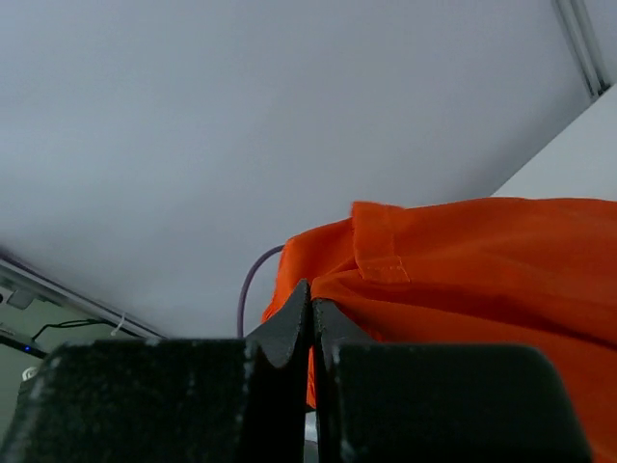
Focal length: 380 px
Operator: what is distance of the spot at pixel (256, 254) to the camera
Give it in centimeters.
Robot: 76.5
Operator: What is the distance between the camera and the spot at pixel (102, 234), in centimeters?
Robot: 66.5
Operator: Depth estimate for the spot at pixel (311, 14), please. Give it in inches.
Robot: 22.2
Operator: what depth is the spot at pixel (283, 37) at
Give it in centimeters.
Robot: 56.9
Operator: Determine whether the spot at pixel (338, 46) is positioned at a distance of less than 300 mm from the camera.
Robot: nope
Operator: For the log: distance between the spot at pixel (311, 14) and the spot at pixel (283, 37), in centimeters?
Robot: 5.5
